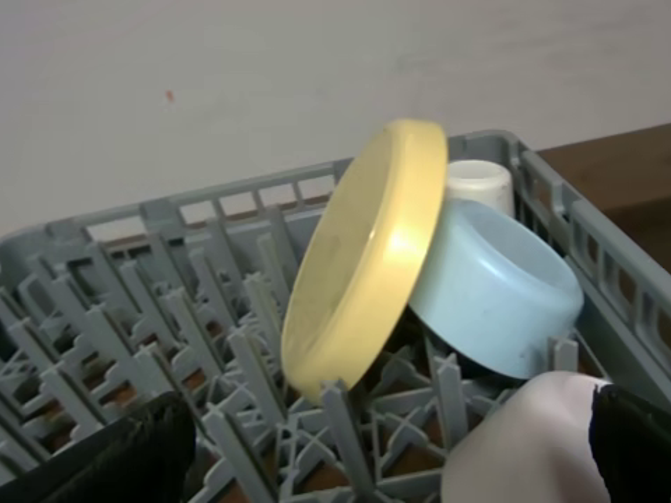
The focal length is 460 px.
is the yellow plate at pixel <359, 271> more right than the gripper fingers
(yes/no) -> No
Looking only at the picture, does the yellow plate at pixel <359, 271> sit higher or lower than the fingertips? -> Higher
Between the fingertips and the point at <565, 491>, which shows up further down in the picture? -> The point at <565, 491>
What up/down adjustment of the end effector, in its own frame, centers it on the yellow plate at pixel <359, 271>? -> 2.6 cm down
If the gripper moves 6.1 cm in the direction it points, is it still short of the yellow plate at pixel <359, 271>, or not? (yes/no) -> Yes
